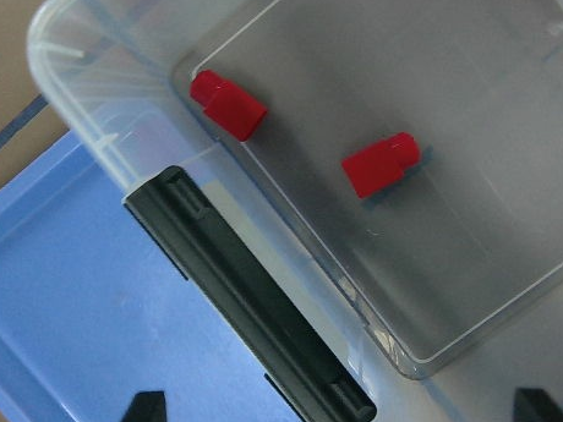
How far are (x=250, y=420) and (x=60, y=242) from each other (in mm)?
222

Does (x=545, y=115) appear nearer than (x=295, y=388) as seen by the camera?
No

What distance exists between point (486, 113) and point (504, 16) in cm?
7.5

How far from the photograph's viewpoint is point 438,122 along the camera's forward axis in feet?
1.45

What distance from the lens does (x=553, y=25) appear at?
42.3 cm

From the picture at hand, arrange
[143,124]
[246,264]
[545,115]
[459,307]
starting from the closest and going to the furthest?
1. [246,264]
2. [143,124]
3. [545,115]
4. [459,307]

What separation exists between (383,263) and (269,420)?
0.17 m

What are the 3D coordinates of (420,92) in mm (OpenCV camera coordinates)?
(109, -94, 439)

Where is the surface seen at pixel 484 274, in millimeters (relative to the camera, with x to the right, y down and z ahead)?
(166, 52, 460)

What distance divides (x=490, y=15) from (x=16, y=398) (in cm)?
49.4

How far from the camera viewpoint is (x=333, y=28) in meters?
0.43

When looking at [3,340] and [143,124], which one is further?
[3,340]

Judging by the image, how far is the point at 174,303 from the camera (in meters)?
0.48

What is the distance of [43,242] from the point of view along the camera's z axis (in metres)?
0.48

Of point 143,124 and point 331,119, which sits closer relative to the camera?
point 143,124

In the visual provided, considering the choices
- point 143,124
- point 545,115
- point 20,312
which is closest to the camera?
point 143,124

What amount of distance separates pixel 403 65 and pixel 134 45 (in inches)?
7.98

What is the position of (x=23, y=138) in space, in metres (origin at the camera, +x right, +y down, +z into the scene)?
(-0.213, -0.060, 0.473)

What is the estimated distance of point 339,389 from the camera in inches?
12.22

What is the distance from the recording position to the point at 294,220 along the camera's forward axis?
463 mm

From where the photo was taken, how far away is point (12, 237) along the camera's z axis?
485 mm

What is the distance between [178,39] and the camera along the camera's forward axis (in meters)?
0.42

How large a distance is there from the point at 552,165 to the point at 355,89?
0.17 meters
